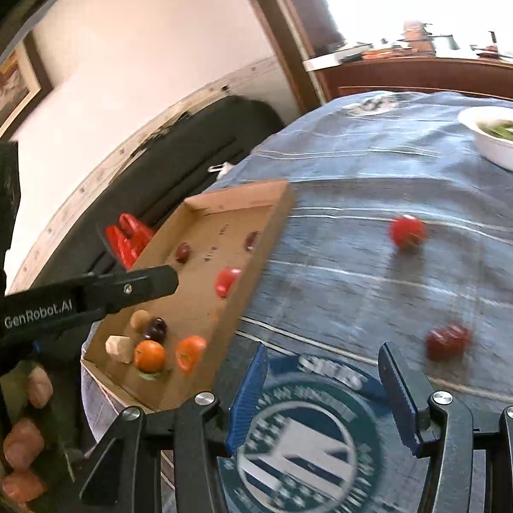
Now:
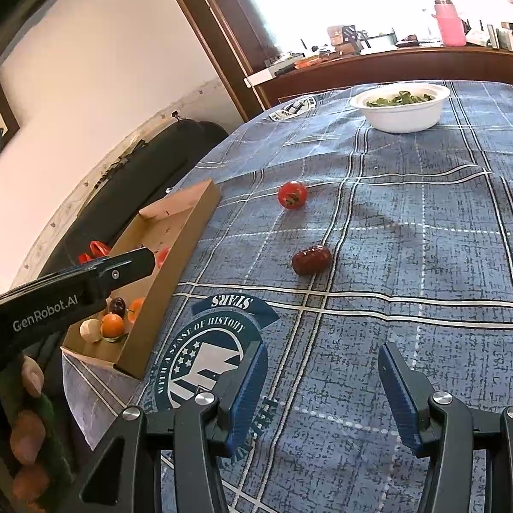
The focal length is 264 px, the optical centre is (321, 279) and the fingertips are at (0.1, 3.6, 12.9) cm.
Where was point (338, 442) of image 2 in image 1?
out of view
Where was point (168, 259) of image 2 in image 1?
[238, 287]
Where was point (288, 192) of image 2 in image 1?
[408, 231]
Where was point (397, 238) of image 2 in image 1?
out of view
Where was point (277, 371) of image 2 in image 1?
[399, 476]
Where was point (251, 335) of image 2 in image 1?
[367, 429]
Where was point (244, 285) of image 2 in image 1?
[350, 352]
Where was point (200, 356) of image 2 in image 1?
[287, 436]
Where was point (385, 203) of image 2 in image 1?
out of view
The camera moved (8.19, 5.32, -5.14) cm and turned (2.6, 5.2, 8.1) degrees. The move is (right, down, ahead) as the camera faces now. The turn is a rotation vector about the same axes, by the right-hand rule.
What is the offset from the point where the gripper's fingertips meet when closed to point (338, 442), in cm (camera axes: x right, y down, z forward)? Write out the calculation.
In image 1: out of view, so can't triangulate
Depth by eye ~ 12.7 cm
Right of the camera ~ 1.0 cm
Down from the camera ~ 9.1 cm
Offset = (right, down, depth) - fingertips = (1.0, 9.1, 12.7) - (0.1, 3.6, 12.9) = (0.9, 5.5, -0.2) cm
Between the fingers? no
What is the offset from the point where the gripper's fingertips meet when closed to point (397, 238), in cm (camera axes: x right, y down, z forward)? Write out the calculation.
In image 1: out of view, so can't triangulate
Depth by eye ~ 20.6 cm
Right of the camera ~ 6.2 cm
Down from the camera ~ -3.3 cm
Offset = (right, down, depth) - fingertips = (6.2, -3.3, 20.6) - (0.1, 3.6, 12.9) = (6.1, -6.9, 7.7) cm
Between the fingers? no
